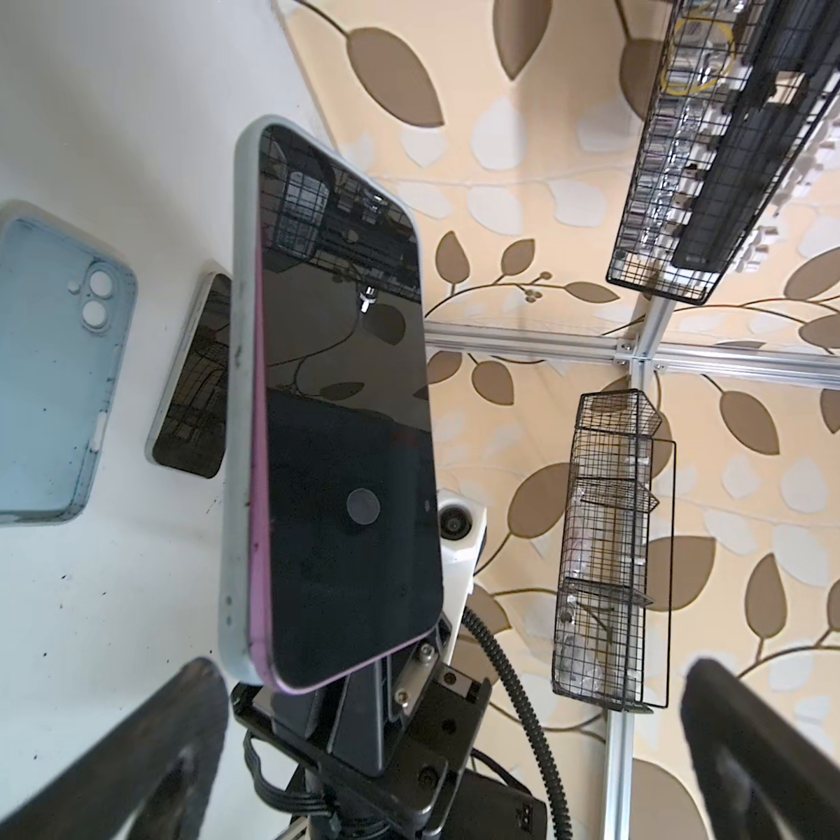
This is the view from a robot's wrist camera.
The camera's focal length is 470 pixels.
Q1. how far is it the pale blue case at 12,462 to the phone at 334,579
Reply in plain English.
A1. Around 24.0 centimetres.

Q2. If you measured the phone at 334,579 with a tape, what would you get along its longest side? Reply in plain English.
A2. 14.4 centimetres end to end.

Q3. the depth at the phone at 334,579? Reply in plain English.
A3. About 12.4 centimetres from the camera.

